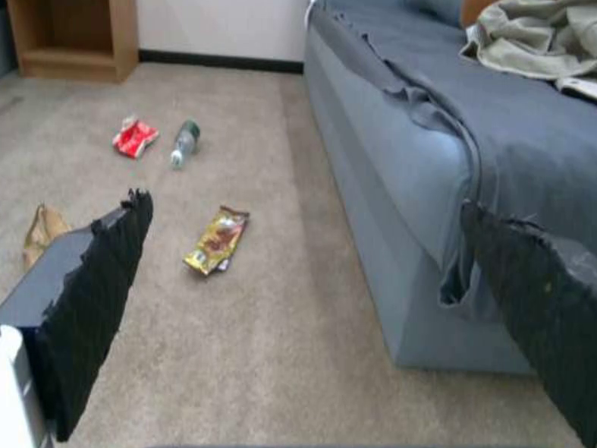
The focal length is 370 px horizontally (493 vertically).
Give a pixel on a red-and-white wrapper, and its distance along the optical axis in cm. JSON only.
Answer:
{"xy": [134, 138], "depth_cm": 107.6}

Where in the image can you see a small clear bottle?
[184, 143]

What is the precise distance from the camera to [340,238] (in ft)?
2.850

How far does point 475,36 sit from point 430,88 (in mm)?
365

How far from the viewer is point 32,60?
1.423 meters

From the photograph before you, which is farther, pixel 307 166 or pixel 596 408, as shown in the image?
pixel 307 166

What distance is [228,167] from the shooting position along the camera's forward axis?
3.493 feet

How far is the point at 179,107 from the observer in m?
1.369

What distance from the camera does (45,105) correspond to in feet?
4.092

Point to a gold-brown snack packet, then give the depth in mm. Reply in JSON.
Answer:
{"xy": [217, 238], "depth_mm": 792}

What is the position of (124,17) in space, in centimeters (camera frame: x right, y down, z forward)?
(-75.9, -67.5, 154.2)

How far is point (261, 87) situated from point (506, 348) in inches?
51.75

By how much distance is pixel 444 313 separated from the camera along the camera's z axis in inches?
22.12

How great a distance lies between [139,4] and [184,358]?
1563mm

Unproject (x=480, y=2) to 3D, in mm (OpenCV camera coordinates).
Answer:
(436, -400, 903)

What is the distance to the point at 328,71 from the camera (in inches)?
42.64

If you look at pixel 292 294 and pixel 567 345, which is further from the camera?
pixel 292 294

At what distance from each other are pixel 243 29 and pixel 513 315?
1.862 m

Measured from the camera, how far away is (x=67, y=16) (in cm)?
161.7

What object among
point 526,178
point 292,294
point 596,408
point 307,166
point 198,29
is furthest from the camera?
point 198,29
